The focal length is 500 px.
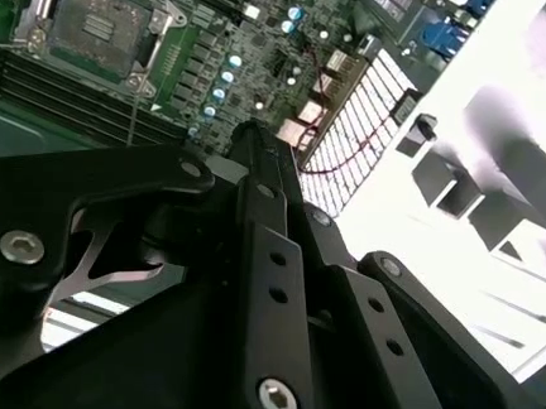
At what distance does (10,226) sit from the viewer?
0.074m

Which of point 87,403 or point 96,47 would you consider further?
point 96,47

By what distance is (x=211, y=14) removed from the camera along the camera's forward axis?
32.3 centimetres

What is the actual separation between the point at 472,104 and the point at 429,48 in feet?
0.581

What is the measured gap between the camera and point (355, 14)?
1.077 ft

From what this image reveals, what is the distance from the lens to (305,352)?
0.077m

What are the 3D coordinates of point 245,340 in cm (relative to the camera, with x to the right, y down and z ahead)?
(-0.4, 1.9, 7.2)

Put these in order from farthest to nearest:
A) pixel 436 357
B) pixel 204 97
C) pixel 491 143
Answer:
pixel 491 143 > pixel 204 97 > pixel 436 357

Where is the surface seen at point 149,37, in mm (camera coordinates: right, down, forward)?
(-83, -113, 327)

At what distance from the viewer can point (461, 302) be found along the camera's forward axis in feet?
1.658

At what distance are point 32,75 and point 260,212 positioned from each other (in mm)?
294

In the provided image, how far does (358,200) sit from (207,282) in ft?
0.475

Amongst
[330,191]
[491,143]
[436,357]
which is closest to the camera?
[436,357]

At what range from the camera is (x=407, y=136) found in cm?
21.3

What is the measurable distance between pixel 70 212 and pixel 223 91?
27.3 cm

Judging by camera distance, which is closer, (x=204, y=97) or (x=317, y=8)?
(x=317, y=8)

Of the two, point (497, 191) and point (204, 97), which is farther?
point (497, 191)

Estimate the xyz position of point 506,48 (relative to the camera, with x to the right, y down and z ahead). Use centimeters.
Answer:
(8.7, -5.9, 19.4)

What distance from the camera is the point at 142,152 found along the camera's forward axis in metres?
0.111

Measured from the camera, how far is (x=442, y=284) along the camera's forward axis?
0.492m

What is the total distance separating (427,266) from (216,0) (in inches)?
12.07

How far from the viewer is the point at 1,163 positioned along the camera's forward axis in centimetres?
8.5
